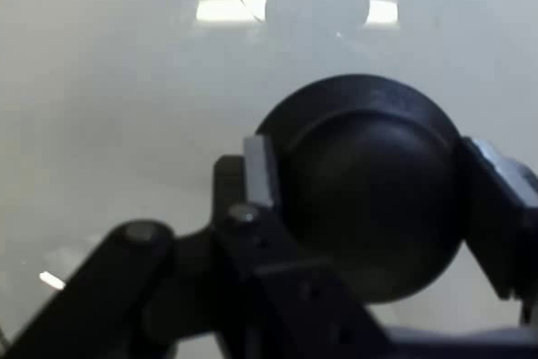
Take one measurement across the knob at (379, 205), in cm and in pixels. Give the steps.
True size ≈ 5.6 cm
Edges: (343, 75), (405, 297)
Size in the image = √((405 − 343)² + (297 − 75)²) = 230 px
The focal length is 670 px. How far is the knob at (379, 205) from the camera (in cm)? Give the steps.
Depth = focal length × true size / size in the image = 670 × 5.6 / 230 = 16.3 cm
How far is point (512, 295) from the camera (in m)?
0.139
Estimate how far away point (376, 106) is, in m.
0.162
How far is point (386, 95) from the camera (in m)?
0.167
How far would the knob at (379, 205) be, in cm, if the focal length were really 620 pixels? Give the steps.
Depth = focal length × true size / size in the image = 620 × 5.6 / 230 = 15.1 cm
